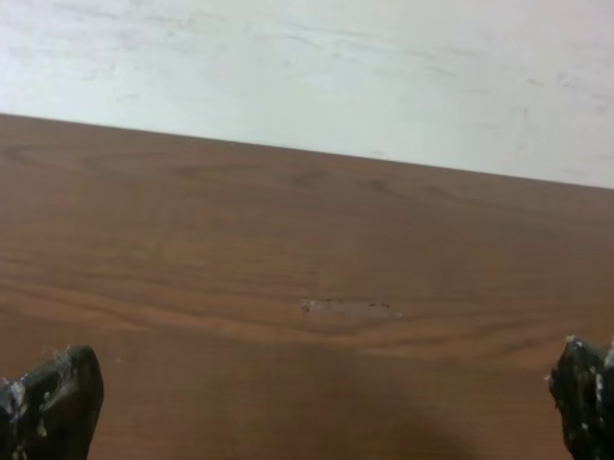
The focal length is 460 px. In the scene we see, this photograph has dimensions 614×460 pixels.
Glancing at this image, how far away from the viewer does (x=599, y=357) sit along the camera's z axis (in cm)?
8.1

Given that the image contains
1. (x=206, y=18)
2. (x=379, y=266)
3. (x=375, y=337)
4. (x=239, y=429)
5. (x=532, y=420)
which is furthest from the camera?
(x=206, y=18)

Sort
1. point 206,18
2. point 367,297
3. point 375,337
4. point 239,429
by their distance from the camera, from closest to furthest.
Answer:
1. point 239,429
2. point 375,337
3. point 367,297
4. point 206,18

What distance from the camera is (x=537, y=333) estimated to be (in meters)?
0.361

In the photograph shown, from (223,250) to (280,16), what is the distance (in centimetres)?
29.4

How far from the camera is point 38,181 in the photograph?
0.469 meters

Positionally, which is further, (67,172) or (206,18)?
(206,18)

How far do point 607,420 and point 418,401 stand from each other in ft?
0.754

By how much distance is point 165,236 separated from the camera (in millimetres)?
413

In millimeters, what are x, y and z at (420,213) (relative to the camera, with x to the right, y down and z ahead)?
(128, -19, 508)

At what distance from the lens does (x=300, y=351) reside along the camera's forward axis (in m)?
0.318

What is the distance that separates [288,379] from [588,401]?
0.233 metres

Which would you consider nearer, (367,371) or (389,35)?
(367,371)

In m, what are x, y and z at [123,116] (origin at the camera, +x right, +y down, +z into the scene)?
(-0.237, -0.147, 0.591)

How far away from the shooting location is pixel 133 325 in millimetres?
321

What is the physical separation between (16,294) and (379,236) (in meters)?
0.312

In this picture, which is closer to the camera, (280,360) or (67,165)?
(280,360)

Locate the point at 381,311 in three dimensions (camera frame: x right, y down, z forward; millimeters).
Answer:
(59, 65, 362)

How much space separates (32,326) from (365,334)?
231mm

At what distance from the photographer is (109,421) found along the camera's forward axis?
259 millimetres

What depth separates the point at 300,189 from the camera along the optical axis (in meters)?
0.519

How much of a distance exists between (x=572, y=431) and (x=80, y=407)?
0.096 metres

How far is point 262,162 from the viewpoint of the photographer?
0.564 m
